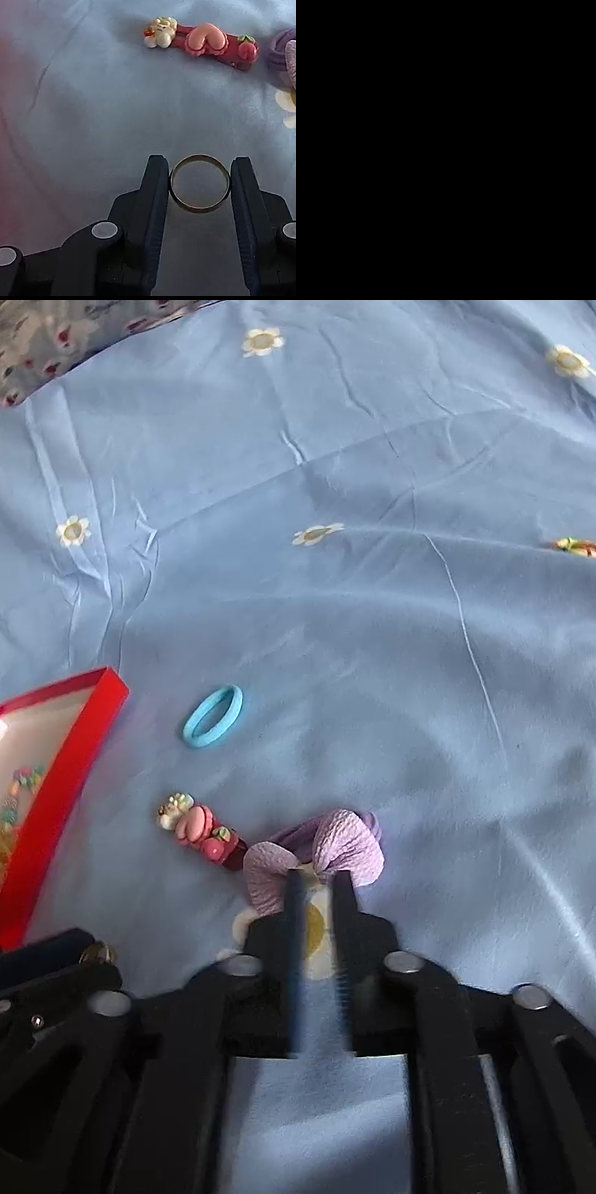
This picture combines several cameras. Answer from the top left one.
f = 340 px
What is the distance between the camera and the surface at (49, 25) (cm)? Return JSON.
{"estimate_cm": 16.4}
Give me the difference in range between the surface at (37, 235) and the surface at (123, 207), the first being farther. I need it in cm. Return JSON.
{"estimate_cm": 2.4}
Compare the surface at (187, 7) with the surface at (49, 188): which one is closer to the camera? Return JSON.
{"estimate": "surface at (49, 188)"}
